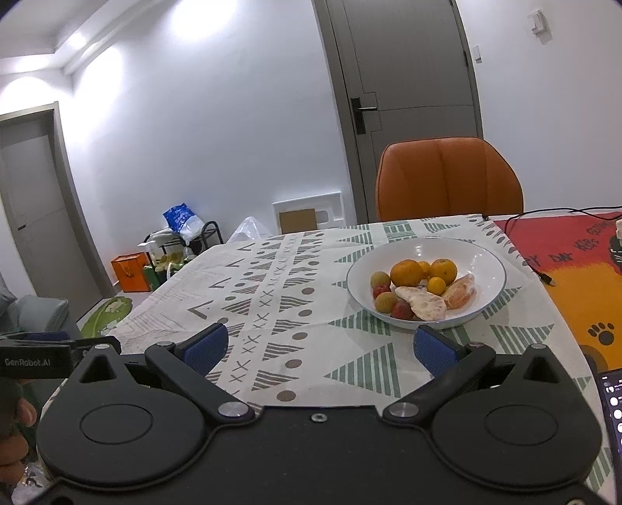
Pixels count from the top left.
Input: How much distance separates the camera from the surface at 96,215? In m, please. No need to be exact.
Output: 2.17 meters.
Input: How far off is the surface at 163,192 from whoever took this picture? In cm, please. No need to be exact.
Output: 200 centimeters.
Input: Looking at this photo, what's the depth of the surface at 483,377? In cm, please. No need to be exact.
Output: 7 centimeters.
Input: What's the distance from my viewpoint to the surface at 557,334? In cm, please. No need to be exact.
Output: 23 centimeters.
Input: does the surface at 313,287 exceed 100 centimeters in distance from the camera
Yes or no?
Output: No.
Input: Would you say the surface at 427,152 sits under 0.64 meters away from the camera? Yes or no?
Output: No.
